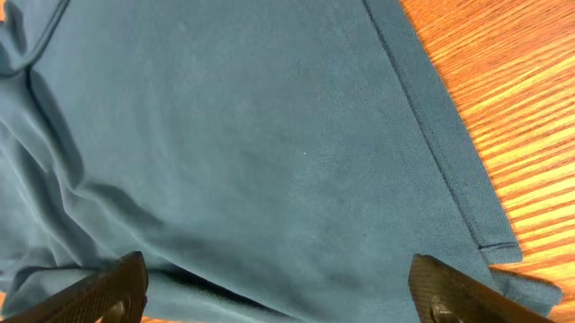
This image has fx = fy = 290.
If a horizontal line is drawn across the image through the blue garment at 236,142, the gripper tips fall below it.
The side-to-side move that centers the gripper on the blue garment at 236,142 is 4 cm to the left.
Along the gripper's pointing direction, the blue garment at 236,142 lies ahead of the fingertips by 16 cm.
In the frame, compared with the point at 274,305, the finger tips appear higher.
